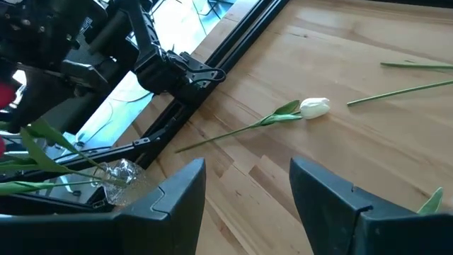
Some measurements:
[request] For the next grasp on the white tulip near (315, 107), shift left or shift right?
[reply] right
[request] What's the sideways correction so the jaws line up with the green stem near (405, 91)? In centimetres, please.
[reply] right: 24.6
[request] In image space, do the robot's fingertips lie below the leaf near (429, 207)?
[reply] no
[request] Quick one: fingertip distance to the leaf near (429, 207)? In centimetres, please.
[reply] 27.1
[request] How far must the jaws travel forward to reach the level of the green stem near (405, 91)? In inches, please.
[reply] 9.4
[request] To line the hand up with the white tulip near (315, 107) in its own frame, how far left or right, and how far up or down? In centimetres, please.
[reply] right: 12.6 / down: 4.4
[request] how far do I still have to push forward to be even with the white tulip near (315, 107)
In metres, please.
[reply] 0.267
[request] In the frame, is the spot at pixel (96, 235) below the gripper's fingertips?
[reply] yes
